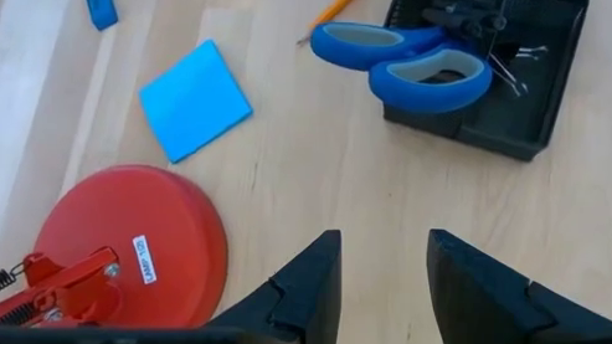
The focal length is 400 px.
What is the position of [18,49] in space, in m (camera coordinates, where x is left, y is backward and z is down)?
(0.272, -0.404, -0.116)

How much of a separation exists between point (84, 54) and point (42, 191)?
0.13 m

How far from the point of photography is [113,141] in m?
0.35

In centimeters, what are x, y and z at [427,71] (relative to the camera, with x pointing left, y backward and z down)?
(-5.1, -16.4, -4.2)

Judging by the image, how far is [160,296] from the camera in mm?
281

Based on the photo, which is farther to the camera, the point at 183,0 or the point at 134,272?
the point at 183,0

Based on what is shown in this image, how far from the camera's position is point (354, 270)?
27.7cm

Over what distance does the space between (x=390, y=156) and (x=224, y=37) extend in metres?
0.18

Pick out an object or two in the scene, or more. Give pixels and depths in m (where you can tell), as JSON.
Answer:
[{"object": "blue-handled scissors", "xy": [400, 60], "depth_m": 0.158}, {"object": "small blue eraser", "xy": [98, 0], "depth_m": 0.382}, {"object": "desk lamp", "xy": [124, 247]}]

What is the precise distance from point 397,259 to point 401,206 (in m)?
0.04

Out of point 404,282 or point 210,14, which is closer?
point 404,282

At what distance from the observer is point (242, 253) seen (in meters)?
0.30

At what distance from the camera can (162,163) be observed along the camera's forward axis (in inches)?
13.21

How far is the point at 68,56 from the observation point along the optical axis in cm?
38.6

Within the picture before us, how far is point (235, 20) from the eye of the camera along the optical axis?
1.149 ft

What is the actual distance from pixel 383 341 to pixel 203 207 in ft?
0.52

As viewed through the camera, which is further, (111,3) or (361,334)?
(111,3)

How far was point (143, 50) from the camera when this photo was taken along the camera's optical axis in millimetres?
367
